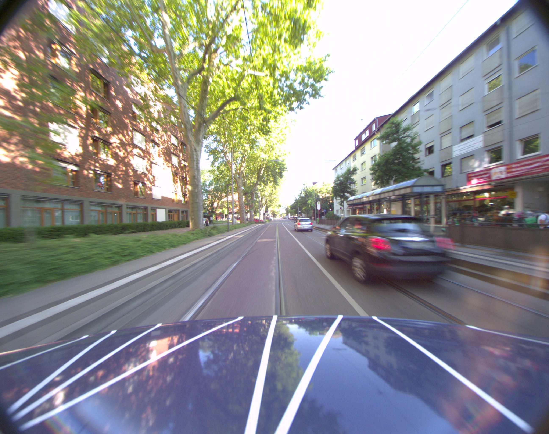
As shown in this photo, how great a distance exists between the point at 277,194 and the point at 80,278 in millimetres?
67756

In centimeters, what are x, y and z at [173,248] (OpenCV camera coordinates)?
(-452, 128, 854)

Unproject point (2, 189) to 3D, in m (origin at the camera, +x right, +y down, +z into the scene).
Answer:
(-16.32, -1.80, 11.53)

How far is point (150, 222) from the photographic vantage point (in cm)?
2349

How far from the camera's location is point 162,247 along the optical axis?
305 inches

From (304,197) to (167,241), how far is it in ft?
204

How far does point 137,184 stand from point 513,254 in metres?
29.6

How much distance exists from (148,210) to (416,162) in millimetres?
30675

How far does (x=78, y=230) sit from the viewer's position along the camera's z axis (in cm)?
1409

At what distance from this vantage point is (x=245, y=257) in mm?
8442

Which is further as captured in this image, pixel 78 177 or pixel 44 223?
pixel 78 177

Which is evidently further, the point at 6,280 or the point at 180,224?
the point at 180,224

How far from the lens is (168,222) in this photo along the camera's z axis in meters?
26.6

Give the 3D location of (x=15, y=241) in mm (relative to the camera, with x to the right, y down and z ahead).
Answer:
(-14403, 1235, 10693)

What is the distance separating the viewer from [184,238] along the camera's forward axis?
10328 millimetres

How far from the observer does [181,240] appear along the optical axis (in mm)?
9766

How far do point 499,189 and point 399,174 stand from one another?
7127 millimetres

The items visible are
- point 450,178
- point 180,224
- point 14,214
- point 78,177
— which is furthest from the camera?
point 180,224

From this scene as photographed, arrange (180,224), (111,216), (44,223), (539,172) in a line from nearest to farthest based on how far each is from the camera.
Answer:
(539,172) → (44,223) → (111,216) → (180,224)

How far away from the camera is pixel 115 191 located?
774 inches

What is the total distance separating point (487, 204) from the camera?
2273 centimetres

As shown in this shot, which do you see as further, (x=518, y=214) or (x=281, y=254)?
(x=518, y=214)

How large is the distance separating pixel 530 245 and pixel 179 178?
121 ft
